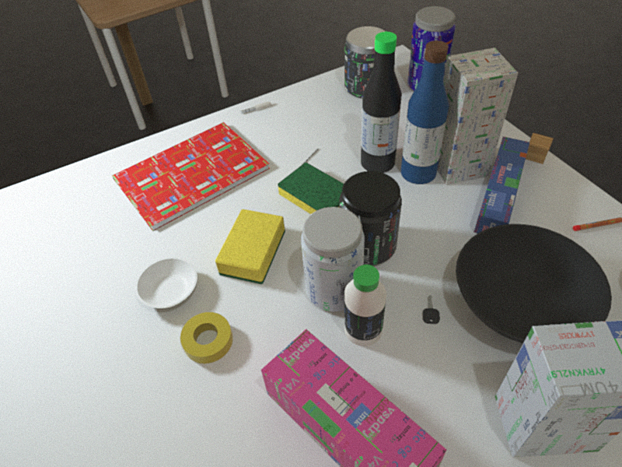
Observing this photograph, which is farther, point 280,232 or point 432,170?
point 432,170

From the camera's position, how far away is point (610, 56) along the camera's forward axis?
2291 millimetres

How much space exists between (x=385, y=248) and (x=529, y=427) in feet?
0.964

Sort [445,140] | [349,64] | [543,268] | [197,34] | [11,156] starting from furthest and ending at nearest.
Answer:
[197,34] → [11,156] → [349,64] → [445,140] → [543,268]

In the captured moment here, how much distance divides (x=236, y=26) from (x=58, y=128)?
1032 millimetres

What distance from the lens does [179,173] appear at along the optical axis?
885 mm

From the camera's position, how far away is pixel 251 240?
750 millimetres

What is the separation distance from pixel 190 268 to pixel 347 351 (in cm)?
25.5

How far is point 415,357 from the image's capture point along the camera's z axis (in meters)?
0.655

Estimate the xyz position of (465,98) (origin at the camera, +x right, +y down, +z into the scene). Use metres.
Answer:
(0.217, -0.189, 0.724)

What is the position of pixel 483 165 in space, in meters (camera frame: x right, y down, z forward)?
(0.279, -0.110, 0.836)

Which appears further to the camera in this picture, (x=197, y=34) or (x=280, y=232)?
(x=197, y=34)

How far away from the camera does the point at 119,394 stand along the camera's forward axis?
64.3 centimetres

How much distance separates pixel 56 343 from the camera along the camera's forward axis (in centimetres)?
69.4

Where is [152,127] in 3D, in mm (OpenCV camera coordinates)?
(-651, -437, 2121)

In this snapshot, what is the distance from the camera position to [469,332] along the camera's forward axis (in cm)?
67.4

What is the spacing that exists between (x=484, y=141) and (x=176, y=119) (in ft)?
5.318

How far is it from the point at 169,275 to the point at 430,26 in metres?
0.618

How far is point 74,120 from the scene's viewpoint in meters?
2.180

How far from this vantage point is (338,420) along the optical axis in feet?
1.768

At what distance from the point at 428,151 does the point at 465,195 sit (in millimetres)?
99

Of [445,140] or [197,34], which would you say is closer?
[445,140]

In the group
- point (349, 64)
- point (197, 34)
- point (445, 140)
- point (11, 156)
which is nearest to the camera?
point (445, 140)
